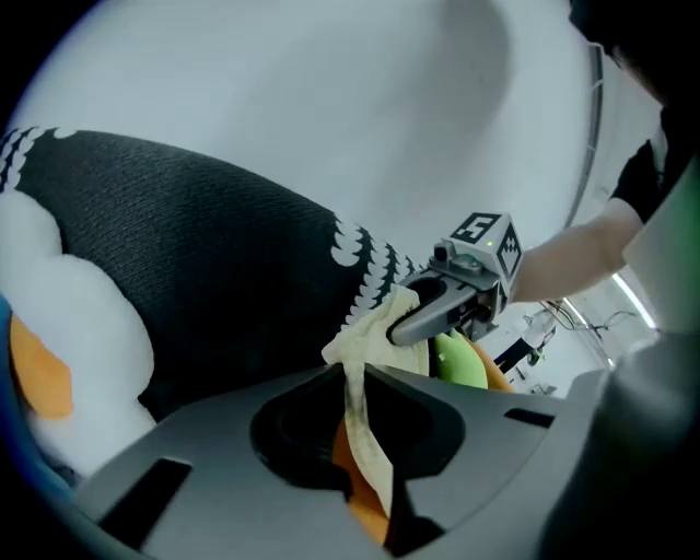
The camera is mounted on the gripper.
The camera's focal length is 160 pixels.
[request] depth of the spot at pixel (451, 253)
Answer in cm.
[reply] 18.6 cm
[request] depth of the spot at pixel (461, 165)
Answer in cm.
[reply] 26.3 cm
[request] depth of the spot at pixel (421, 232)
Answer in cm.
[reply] 34.6 cm
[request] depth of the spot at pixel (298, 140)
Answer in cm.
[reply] 16.2 cm
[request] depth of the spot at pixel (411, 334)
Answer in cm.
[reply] 14.5 cm
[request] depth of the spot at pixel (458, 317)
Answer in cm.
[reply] 15.9 cm
